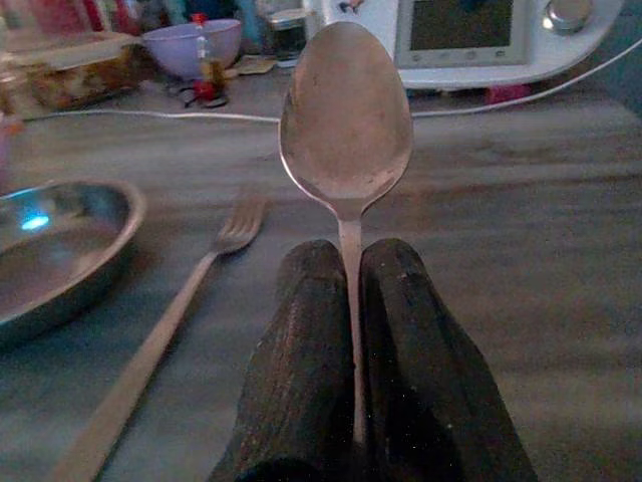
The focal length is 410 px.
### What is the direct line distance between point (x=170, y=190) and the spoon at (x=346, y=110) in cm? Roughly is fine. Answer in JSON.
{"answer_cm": 21}

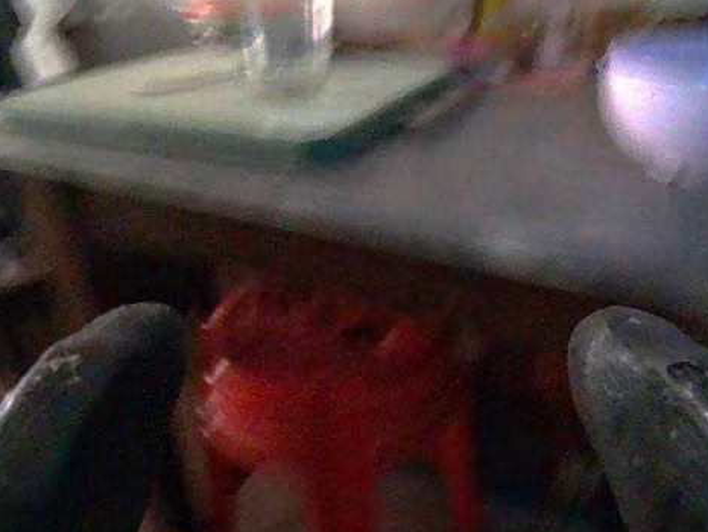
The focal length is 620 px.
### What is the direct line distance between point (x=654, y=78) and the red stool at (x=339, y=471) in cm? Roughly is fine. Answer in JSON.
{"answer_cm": 48}

